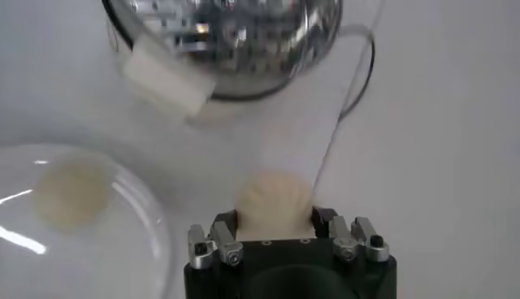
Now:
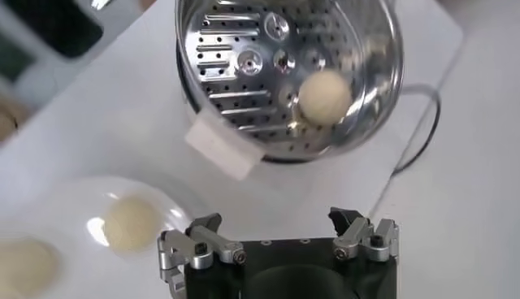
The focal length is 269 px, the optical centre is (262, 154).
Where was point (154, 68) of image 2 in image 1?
[69, 14]
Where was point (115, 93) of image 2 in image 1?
[21, 46]
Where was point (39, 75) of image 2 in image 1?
out of view
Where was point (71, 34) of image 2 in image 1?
out of view
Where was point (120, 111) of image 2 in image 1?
[34, 68]
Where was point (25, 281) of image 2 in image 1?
out of view
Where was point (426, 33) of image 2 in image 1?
out of view
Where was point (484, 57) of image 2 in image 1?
out of view
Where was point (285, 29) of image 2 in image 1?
out of view
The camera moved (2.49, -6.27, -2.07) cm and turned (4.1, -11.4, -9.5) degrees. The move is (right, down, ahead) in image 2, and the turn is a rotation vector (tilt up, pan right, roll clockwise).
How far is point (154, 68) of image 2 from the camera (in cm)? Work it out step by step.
Match in image 1: (69, 14)
Lens distortion: small
Without the rotation = (69, 14) rotated by (-4.1, 11.4, 9.5) degrees = (165, 28)
Disparity in y = 28 - 68 = -40 px
Pixels from centre = 28 - 154 = -126 px
Depth = (focal length × move down - pixels from centre × move ahead) / disparity = (269 × (-6.27) - (-126) × (-2.07)) / (-40) = (-1686.63 - 260.82) / (-40) = -1947.45 / (-40) = 48.7 cm
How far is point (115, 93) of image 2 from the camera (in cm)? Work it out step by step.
Match in image 1: (21, 46)
Lens distortion: small
Without the rotation = (21, 46) rotated by (-4.1, 11.4, 9.5) degrees = (124, 52)
Disparity in y = 52 - 93 = -41 px
Pixels from centre = 52 - 154 = -102 px
Depth = (focal length × move down - pixels from centre × move ahead) / disparity = (269 × (-6.27) - (-102) × (-2.07)) / (-41) = (-1686.63 - 211.14) / (-41) = -1897.77 / (-41) = 46.3 cm
